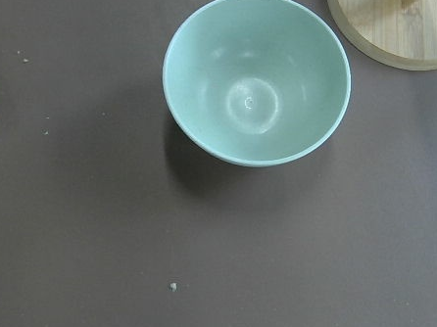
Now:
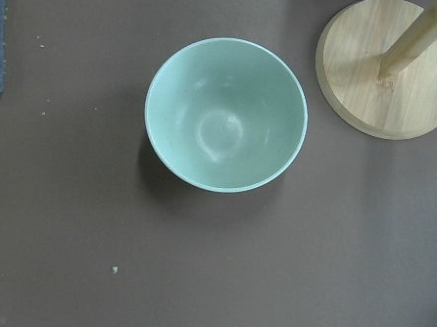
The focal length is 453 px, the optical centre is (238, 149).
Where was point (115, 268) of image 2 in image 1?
[173, 285]
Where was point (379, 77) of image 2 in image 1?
[403, 6]
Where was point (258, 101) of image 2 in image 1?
[283, 60]
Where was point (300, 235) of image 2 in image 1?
[367, 196]
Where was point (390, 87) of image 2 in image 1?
[418, 13]
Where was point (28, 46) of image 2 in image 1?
[10, 64]
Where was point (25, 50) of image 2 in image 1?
[8, 69]
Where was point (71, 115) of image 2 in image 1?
[78, 127]
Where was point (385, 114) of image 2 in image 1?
[421, 42]
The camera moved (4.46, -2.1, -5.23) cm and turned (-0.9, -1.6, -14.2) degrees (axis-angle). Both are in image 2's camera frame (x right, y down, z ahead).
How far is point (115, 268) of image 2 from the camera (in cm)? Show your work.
Same point in image 1: (173, 285)
Lens distortion: small
Without the rotation = (173, 285) rotated by (0.9, 1.6, 14.2) degrees = (156, 258)
Parallax in x = 156 − 115 = 41 px
Pixels from centre = 156 − 238 = -82 px
Depth = (focal length × move right − pixels from centre × move ahead) ÷ parallax = (453 × 4.46 − (-82) × (-5.23)) ÷ 41 = (2020.38 − 428.86) ÷ 41 = 1591.52 ÷ 41 = 38.8 cm
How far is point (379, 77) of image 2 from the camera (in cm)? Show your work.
Same point in image 1: (403, 6)
Lens distortion: small
Without the rotation = (403, 6) rotated by (0.9, 1.6, 14.2) degrees = (450, 44)
Parallax in x = 450 − 379 = 71 px
Pixels from centre = 450 − 238 = 212 px
Depth = (focal length × move right − pixels from centre × move ahead) ÷ parallax = (453 × 4.46 − 212 × (-5.23)) ÷ 71 = (2020.38 − (-1108.76)) ÷ 71 = 3129.14 ÷ 71 = 44.1 cm
